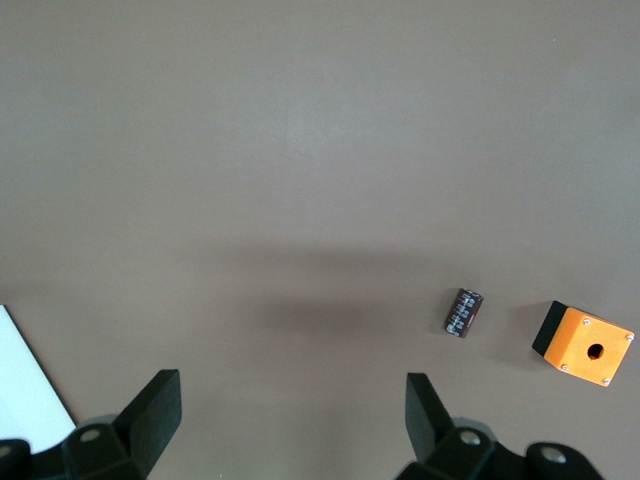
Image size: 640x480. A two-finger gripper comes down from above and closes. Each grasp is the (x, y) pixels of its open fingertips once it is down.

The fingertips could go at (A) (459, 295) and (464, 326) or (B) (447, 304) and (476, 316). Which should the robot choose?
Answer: B

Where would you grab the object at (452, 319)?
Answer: [[445, 336], [482, 288]]

